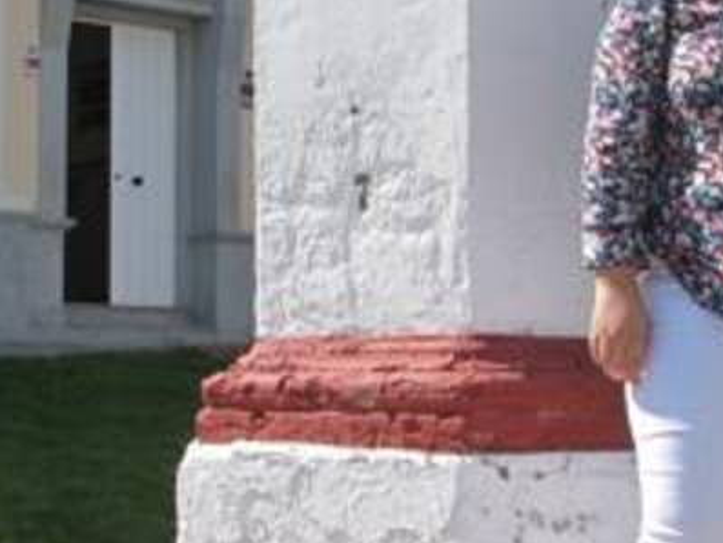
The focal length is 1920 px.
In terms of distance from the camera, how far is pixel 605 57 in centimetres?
290

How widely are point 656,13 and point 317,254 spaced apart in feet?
3.03

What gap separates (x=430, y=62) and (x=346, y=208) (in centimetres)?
32

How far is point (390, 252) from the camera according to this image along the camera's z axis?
3.43m

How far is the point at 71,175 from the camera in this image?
562 inches

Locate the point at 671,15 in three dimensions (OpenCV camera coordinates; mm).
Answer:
(468, -387, 2897)

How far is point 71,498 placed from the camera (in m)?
8.52

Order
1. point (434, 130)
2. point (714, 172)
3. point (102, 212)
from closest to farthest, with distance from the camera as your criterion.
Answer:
point (714, 172), point (434, 130), point (102, 212)

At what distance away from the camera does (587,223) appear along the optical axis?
9.25 ft

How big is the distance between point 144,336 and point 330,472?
1021cm

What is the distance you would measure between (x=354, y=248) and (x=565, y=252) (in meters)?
0.39

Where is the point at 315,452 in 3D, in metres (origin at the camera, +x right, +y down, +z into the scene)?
(-0.08, 0.32, 3.41)

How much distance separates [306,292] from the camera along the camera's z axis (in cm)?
358

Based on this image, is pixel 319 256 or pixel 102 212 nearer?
pixel 319 256

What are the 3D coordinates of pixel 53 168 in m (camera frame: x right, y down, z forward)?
(-2.10, -0.70, 13.10)

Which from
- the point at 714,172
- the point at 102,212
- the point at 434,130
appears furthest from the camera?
the point at 102,212

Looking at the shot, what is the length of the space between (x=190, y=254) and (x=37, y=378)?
2.57 meters

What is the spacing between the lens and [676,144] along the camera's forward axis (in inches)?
113

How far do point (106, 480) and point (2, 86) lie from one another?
4.56 metres

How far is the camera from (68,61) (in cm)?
1358

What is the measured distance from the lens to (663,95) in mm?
2877

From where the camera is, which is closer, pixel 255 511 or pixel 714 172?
pixel 714 172
